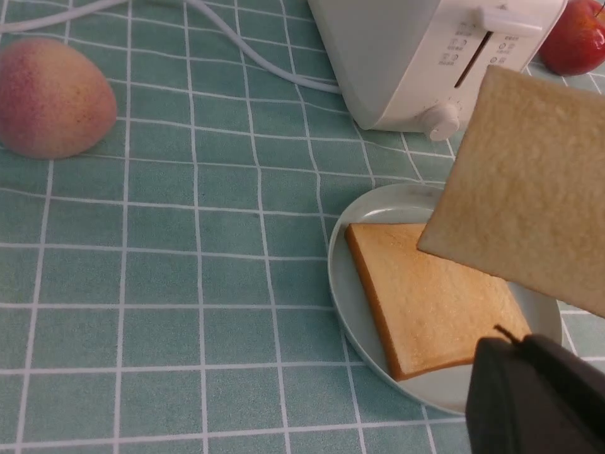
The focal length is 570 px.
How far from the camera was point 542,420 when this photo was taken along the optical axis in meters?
0.087

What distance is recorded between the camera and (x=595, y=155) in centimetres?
31.1

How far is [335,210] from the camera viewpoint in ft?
1.461

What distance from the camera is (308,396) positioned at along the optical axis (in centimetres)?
35.6

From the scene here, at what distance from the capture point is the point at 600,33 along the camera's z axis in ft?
1.966

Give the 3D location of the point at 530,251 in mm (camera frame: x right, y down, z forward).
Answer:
(129, 14, 325)

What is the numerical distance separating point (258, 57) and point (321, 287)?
0.705ft

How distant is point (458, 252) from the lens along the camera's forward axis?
34.0cm

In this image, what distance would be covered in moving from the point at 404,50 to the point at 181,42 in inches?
7.56

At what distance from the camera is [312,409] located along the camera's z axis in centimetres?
35.2

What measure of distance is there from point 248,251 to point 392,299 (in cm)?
10.4

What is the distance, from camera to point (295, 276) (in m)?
0.400

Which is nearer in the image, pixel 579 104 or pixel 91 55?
pixel 579 104

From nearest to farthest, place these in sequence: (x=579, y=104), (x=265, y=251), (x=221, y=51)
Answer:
(x=579, y=104)
(x=265, y=251)
(x=221, y=51)

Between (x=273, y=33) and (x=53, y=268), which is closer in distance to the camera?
(x=53, y=268)

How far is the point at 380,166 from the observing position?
0.490m

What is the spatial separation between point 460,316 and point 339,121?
207 millimetres

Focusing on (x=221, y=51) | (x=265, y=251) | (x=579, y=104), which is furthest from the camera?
(x=221, y=51)

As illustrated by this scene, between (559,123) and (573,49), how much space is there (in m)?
0.350

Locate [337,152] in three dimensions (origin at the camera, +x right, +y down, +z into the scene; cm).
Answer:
(3.0, -6.3, 48.2)

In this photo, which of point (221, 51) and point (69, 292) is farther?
point (221, 51)

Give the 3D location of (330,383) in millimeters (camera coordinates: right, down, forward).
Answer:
(18, 101, 364)

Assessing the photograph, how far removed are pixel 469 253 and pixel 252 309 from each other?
142mm
